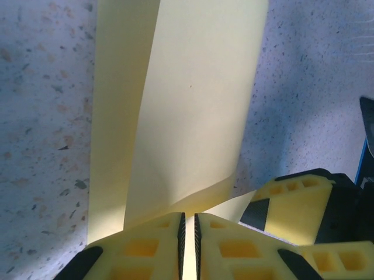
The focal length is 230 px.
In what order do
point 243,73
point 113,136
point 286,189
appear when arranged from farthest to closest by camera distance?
1. point 286,189
2. point 243,73
3. point 113,136

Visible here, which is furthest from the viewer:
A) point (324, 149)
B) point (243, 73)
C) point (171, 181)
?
point (324, 149)

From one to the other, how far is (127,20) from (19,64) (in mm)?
40

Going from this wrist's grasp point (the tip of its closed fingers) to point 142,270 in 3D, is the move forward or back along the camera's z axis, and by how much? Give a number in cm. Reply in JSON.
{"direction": "back", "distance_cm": 3.6}

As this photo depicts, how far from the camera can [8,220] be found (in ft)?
0.243

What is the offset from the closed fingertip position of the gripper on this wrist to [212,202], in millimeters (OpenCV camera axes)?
(15, 6, 53)

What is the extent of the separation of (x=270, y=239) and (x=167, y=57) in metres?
0.082

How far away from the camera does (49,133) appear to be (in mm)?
77

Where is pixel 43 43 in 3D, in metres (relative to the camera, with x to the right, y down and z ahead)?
(-0.045, -0.030, 0.070)

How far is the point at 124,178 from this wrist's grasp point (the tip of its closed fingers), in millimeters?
34

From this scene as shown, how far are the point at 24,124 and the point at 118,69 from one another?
3.7cm

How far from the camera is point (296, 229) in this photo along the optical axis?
16.2 cm

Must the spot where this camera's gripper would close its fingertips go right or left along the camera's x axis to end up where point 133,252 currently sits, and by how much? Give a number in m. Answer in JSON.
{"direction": "left", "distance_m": 0.018}

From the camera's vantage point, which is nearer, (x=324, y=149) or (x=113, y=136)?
(x=113, y=136)

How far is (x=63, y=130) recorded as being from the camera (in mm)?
79

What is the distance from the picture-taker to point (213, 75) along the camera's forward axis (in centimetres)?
12.2

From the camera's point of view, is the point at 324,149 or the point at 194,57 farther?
the point at 324,149

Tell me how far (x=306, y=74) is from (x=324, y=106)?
2.99 inches

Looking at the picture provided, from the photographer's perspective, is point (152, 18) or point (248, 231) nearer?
point (248, 231)

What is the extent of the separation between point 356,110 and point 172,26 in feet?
1.316

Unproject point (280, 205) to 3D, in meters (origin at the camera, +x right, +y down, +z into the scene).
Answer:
(0.065, 0.045, 0.157)

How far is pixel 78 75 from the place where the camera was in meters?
0.079

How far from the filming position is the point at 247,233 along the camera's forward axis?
0.071 m

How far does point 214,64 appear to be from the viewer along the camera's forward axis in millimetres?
121

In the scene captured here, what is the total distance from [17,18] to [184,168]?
8.8 cm

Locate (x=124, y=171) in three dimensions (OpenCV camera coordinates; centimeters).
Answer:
(-2.7, 1.4, 10.0)

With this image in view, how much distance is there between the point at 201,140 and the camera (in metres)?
0.125
